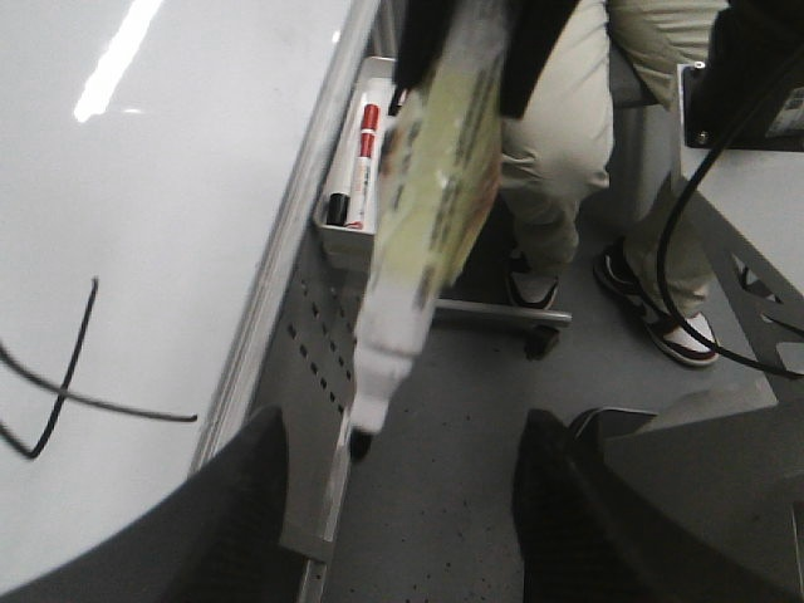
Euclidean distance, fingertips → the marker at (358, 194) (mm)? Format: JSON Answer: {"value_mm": 431}
